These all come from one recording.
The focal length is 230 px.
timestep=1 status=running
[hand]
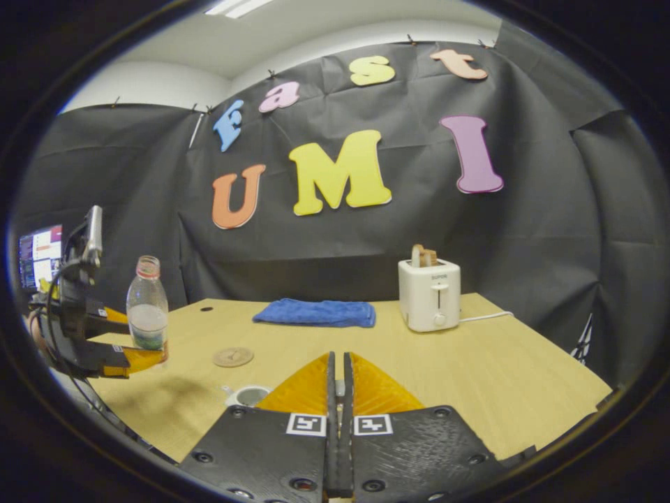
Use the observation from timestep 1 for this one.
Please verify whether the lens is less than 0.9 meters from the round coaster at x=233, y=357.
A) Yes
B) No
A
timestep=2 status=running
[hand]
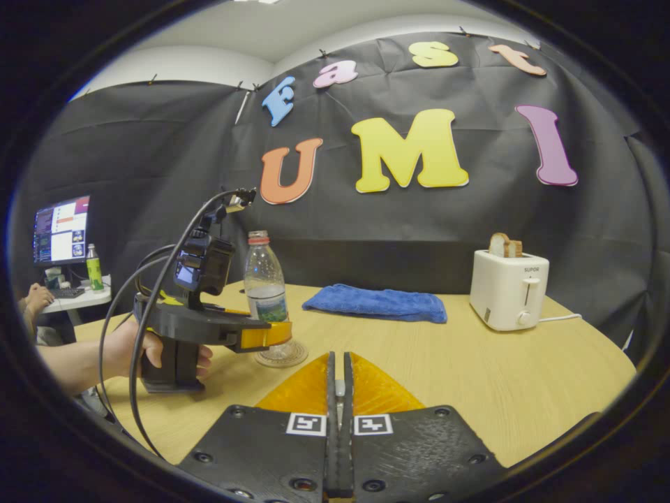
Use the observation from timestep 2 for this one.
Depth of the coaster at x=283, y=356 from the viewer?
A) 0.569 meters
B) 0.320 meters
B
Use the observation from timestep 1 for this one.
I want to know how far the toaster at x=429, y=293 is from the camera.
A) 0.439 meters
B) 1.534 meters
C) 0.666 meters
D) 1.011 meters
A
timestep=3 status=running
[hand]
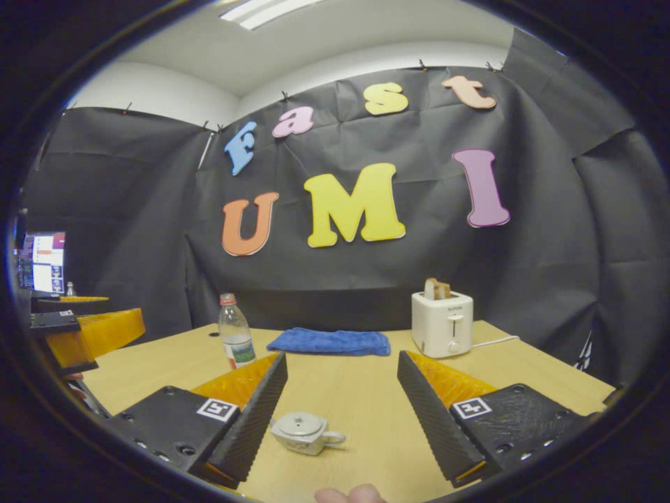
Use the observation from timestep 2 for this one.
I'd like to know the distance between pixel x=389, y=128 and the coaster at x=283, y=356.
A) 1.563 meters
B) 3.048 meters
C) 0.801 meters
C
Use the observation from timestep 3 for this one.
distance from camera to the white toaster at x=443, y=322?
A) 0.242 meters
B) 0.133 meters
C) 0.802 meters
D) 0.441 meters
D
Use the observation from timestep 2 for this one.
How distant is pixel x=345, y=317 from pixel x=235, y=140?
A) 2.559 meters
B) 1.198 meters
B
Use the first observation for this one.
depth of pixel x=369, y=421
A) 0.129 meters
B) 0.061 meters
B
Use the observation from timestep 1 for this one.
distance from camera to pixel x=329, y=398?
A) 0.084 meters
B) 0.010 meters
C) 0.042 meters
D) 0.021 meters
A
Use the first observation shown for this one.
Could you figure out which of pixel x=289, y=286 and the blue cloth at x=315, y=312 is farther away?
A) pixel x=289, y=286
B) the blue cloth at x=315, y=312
A
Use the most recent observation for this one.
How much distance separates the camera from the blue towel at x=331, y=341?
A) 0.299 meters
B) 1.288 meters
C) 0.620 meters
C
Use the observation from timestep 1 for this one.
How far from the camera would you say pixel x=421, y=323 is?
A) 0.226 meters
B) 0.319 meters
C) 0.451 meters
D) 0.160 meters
C
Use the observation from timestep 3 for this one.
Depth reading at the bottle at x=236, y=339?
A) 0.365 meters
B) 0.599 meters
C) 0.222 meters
A
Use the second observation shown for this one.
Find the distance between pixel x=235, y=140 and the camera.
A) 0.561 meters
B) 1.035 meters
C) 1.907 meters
B
